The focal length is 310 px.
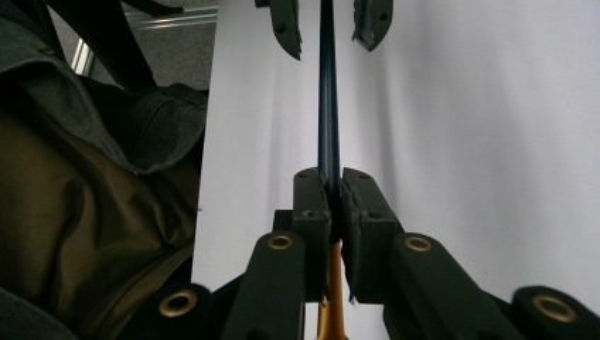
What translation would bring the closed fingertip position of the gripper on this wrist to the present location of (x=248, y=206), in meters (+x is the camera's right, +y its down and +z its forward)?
(-0.043, 0.017, 0.091)

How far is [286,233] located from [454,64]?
0.690 ft

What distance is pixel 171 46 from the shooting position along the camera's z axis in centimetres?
108.0

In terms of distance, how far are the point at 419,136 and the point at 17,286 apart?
322 mm

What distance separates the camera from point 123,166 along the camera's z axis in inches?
10.54

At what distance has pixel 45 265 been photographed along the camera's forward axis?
248mm

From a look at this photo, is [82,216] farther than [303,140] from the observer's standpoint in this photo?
Yes

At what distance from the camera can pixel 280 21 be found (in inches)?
4.32

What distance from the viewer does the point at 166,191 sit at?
0.312m

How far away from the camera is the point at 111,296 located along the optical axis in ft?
0.912

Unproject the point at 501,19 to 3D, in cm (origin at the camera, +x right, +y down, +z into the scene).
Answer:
(15.3, -11.4, 23.1)

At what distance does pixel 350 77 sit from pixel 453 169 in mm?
97

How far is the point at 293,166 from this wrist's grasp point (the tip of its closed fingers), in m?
0.098

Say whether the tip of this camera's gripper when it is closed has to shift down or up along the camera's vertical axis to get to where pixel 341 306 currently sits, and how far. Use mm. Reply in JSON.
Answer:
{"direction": "down", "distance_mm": 31}

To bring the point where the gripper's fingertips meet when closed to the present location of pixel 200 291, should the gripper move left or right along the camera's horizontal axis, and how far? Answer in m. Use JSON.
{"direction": "left", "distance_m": 0.027}

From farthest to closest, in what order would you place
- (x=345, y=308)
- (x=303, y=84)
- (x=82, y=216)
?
1. (x=82, y=216)
2. (x=303, y=84)
3. (x=345, y=308)

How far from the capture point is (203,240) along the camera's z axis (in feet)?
0.650

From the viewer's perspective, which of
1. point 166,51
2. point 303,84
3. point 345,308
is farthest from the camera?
point 166,51

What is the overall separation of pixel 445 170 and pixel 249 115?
139 millimetres

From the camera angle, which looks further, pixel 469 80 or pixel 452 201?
pixel 469 80

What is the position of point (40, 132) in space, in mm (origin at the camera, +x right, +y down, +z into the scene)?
(-227, -33, 267)

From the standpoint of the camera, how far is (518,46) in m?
0.220

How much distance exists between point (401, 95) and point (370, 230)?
0.556 feet

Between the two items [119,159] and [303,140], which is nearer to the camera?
[303,140]

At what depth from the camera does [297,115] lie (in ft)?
0.731

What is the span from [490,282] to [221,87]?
0.725ft

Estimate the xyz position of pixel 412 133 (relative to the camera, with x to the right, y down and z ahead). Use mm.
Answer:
(76, -24, 206)
